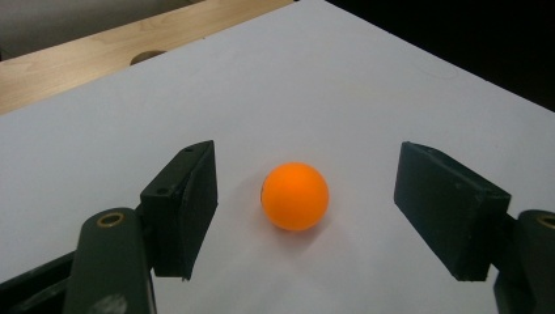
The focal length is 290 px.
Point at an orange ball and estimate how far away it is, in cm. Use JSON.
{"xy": [295, 195], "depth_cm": 15.5}
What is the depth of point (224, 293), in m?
0.151
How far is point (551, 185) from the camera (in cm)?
23.0
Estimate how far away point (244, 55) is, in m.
0.288
